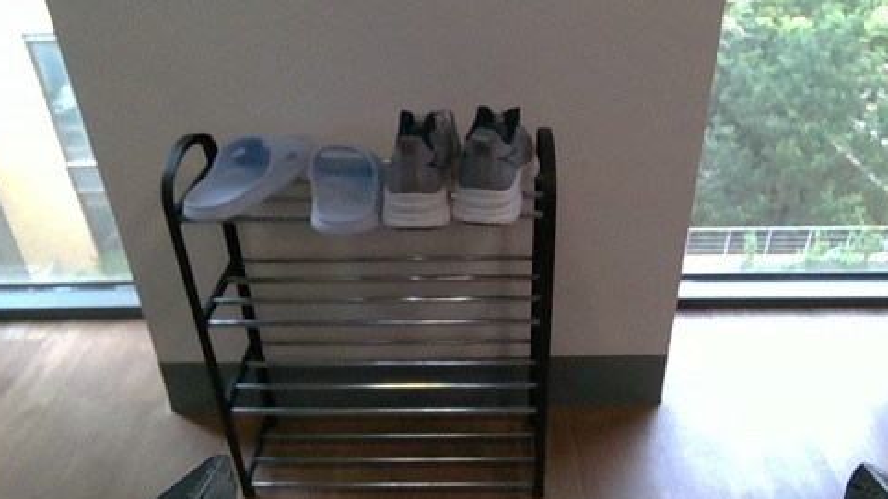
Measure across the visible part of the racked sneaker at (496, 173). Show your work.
Real size ≈ 14.8 cm
Edges: (490, 223), (505, 112)
Size in the image = √((505 - 490)² + (223 - 112)²) = 112 px
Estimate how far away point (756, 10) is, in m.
1.36
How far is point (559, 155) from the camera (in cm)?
105.3
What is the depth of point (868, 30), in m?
1.38
